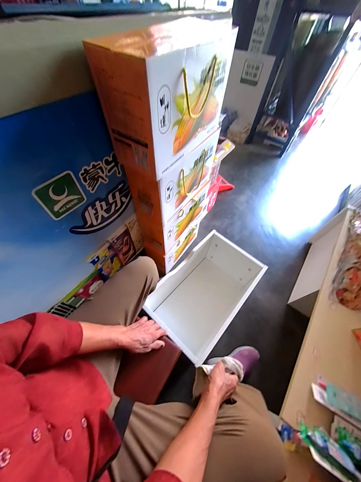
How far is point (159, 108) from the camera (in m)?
0.357
